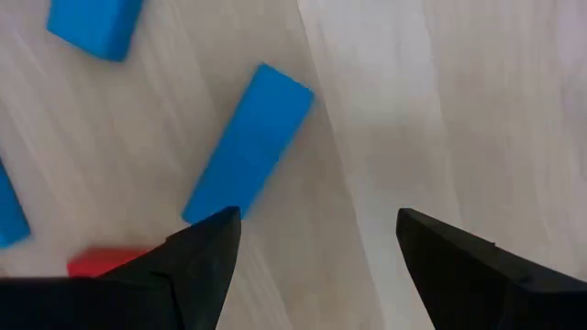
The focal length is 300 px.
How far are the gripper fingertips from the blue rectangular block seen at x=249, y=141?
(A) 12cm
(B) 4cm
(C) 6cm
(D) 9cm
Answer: B
